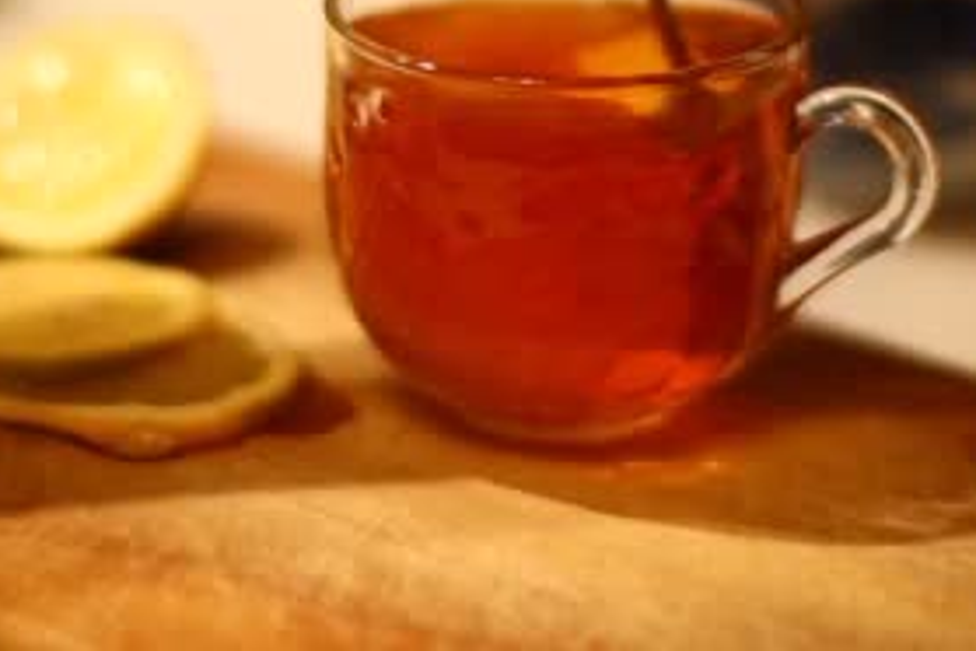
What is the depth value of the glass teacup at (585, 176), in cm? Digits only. 66.2
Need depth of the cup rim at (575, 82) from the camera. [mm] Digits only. 659
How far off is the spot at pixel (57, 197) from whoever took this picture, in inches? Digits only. 30.3
